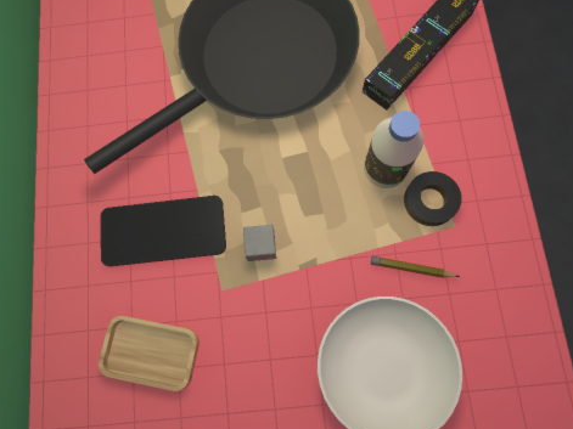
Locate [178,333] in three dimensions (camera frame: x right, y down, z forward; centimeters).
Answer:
(-13.2, 14.5, 64.4)

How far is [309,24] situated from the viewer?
74.5cm

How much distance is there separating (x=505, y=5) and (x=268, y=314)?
1.217 meters

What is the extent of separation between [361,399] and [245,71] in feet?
1.471

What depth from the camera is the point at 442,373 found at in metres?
0.610

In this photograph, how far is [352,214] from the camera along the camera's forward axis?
0.678 metres

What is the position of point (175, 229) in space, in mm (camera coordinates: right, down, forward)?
(-141, 18, 671)

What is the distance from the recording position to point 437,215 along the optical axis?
2.151 feet

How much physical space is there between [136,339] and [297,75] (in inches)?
15.89

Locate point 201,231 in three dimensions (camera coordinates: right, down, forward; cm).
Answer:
(-10.8, 2.1, 66.9)

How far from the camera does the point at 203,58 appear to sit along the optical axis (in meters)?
0.736

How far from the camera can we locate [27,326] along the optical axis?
880 mm

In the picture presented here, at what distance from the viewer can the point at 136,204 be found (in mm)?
681

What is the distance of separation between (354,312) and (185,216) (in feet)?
0.791

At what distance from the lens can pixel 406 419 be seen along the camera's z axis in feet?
1.974

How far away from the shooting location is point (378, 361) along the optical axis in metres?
0.629
